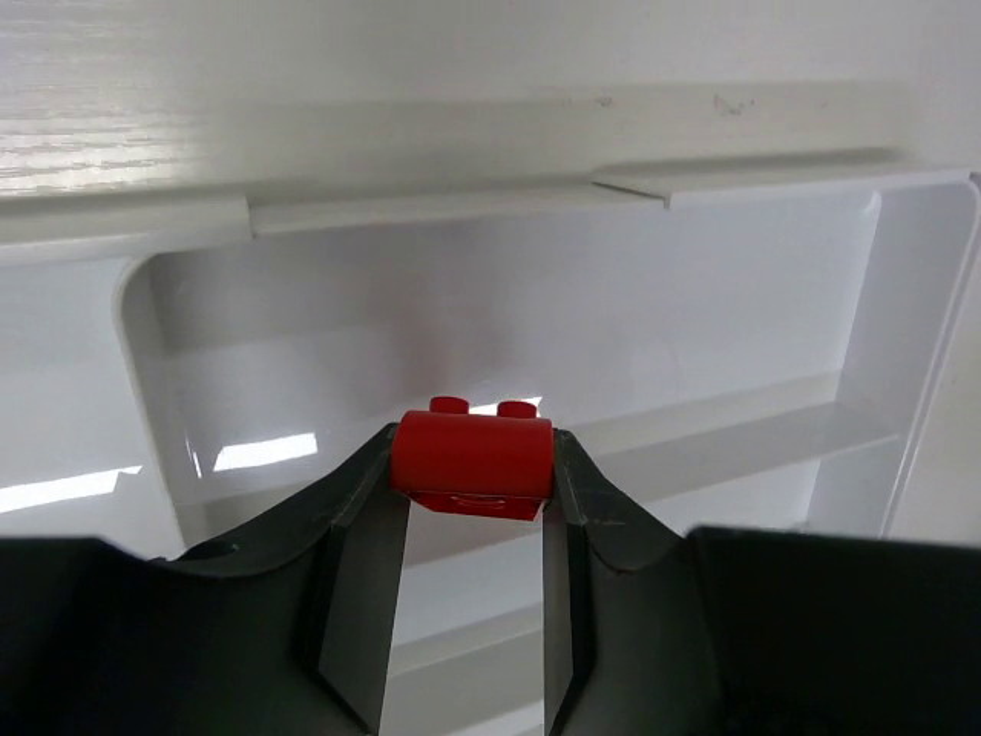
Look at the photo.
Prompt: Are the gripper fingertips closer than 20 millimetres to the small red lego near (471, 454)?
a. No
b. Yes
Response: a

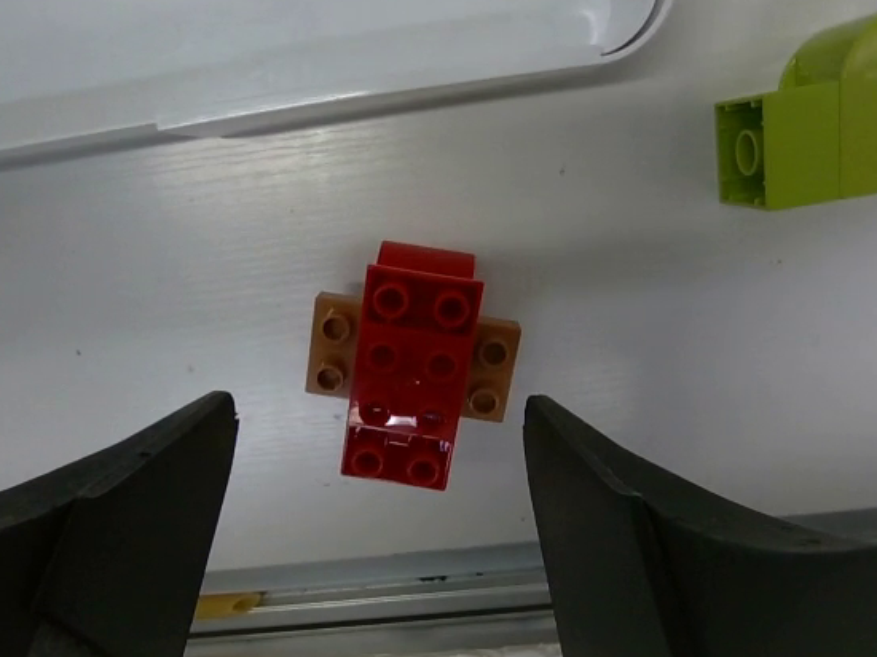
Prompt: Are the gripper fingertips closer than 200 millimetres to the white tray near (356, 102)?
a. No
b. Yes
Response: b

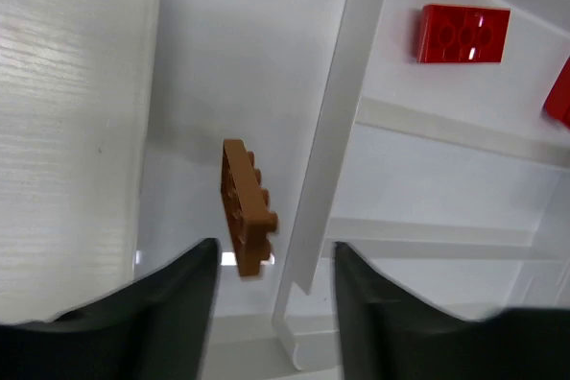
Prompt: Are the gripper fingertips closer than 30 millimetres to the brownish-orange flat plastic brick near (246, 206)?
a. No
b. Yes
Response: b

